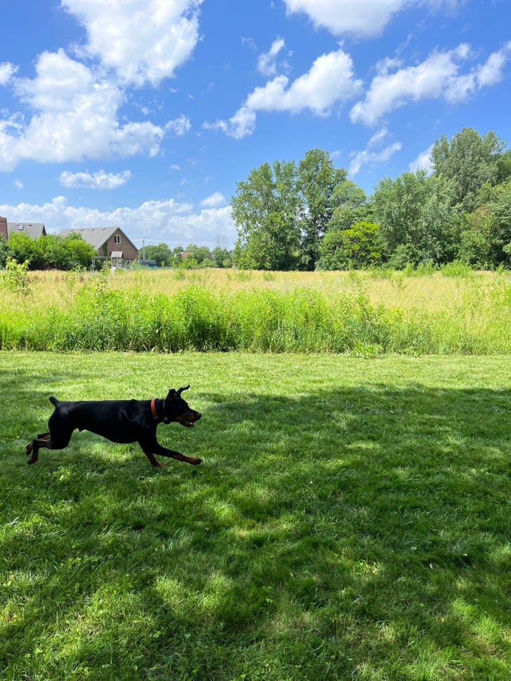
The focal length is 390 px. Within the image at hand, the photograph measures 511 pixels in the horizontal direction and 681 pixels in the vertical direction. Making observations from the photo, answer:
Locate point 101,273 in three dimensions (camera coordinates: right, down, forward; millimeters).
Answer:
(-4102, -1798, 10523)

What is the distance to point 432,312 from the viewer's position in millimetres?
9055

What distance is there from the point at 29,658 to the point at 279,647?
35.8 inches

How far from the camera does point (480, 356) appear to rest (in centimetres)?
795

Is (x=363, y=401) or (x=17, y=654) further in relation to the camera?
(x=363, y=401)

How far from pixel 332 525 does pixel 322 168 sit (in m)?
56.8

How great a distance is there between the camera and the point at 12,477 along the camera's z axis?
8.98 feet

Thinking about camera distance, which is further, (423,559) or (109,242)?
(109,242)

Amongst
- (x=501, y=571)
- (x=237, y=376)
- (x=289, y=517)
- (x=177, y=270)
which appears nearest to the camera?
(x=501, y=571)

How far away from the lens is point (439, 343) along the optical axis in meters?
8.37

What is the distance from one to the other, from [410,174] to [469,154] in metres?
25.2

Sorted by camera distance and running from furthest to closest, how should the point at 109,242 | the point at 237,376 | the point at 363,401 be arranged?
the point at 109,242, the point at 237,376, the point at 363,401

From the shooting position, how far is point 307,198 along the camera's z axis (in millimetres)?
52688

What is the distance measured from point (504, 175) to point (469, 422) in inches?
2409

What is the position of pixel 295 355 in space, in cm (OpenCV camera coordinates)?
(80, 30, 781)

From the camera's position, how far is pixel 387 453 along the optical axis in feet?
10.9

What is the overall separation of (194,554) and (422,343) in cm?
754

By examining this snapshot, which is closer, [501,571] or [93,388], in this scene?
[501,571]

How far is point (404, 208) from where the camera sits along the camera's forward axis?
35625 mm

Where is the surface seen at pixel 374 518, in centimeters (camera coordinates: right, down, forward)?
(71, 107, 237)

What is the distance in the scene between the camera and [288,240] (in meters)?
49.4

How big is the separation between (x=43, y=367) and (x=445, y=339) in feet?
25.4

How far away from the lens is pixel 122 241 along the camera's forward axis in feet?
215
